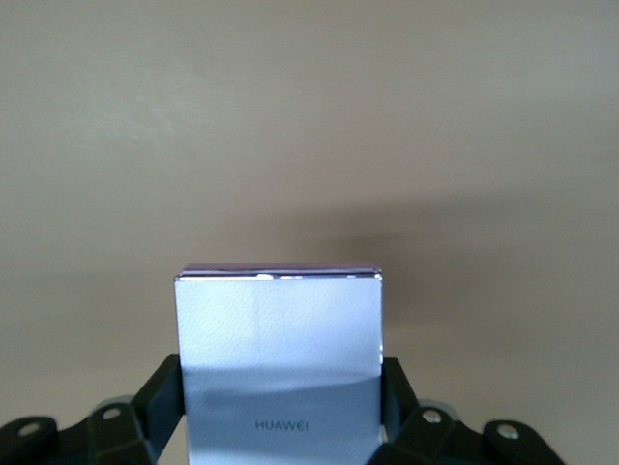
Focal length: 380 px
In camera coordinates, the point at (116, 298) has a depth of 35.4 cm.
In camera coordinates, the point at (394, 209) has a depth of 35.8 cm.
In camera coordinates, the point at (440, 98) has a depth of 34.0 cm.
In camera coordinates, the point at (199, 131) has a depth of 33.0 cm.
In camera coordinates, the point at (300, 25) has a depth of 31.8 cm.
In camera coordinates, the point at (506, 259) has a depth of 37.7 cm.
